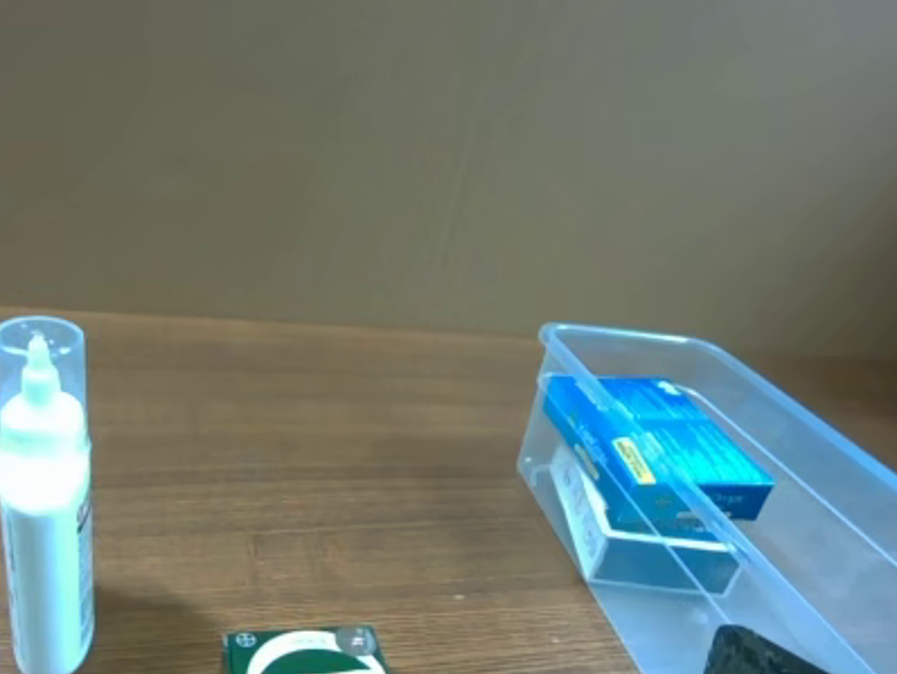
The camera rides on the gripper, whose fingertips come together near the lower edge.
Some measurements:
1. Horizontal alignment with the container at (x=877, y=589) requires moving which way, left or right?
Right.
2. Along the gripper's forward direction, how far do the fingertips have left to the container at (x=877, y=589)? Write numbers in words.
Two hundred ten millimetres.
